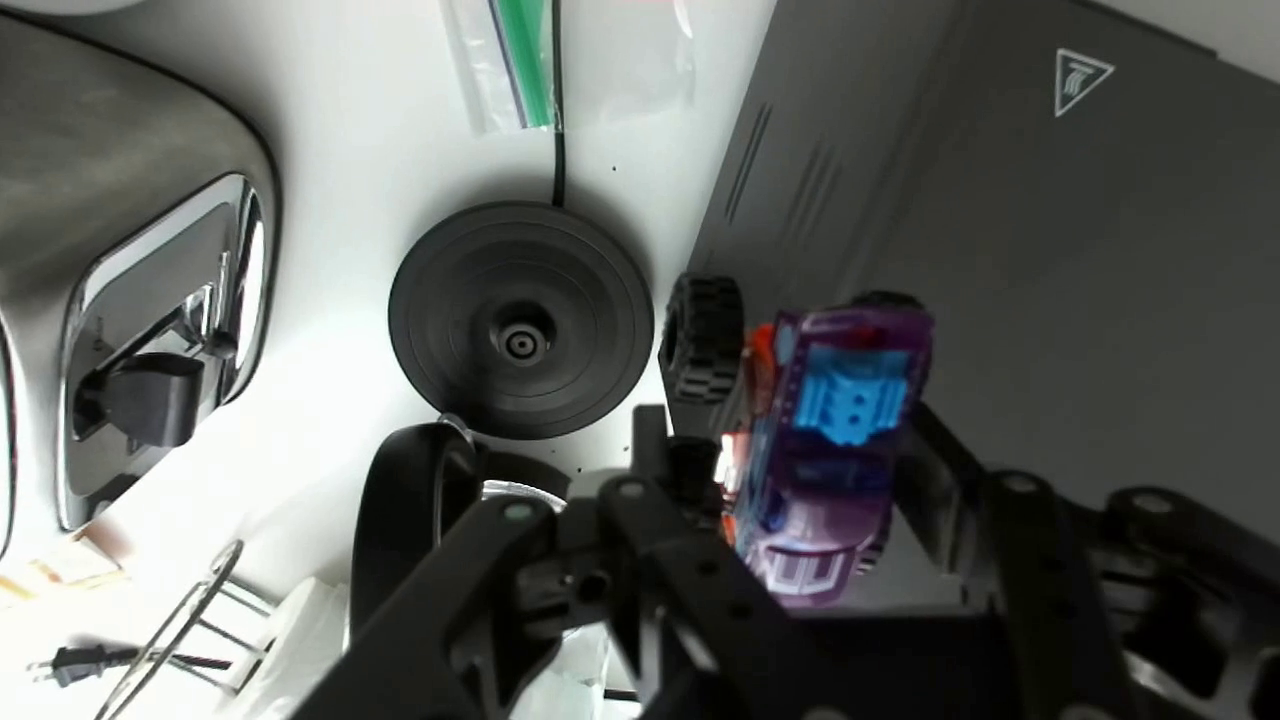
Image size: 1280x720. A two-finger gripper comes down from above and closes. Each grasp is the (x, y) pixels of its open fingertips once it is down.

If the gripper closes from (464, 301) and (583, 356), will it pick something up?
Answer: Yes

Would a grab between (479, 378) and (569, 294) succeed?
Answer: No

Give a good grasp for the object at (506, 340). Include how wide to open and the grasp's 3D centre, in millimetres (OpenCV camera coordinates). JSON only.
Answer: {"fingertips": [[469, 306], [573, 364]], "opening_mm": 65, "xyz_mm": [-67, -16, 401]}

